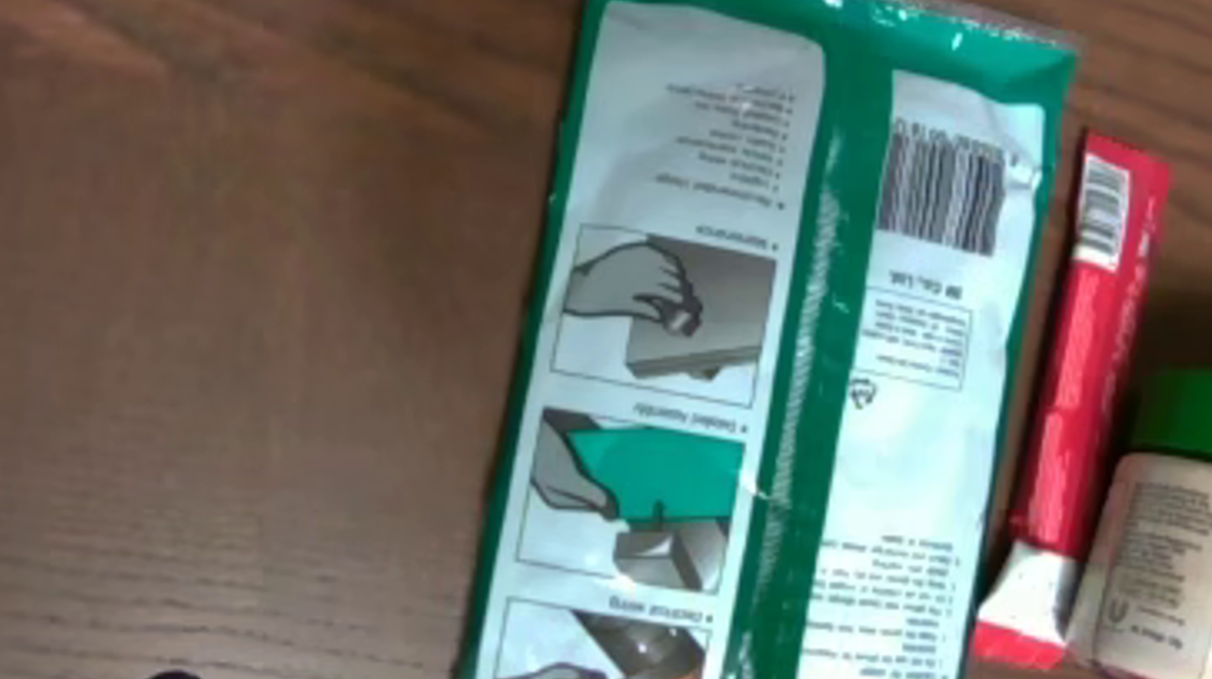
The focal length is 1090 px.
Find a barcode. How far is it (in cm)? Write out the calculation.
Location: (943, 168)
Endpoints: (929, 241), (955, 135)
Size in pixels = sqrt((955 - 929)^2 + (241 - 135)^2) = 109 px
Physical size: about 3.0 cm
Distance from the camera = focal length * physical size / size in pixels = 1090 * 3.0 / 109 = 30.0 cm
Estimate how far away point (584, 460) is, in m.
0.264
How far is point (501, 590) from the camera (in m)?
0.261
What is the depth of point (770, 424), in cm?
27.6
